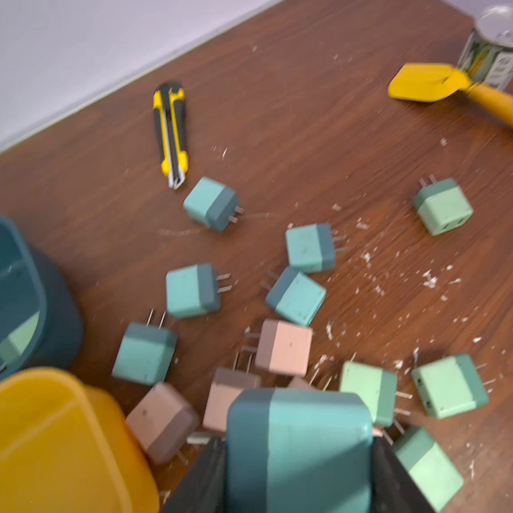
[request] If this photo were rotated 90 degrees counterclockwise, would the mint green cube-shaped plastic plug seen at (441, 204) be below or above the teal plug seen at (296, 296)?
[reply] above
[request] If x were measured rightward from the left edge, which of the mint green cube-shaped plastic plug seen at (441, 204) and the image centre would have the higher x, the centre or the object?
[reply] the object
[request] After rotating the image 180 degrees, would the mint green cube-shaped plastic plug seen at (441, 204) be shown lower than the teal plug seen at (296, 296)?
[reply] yes
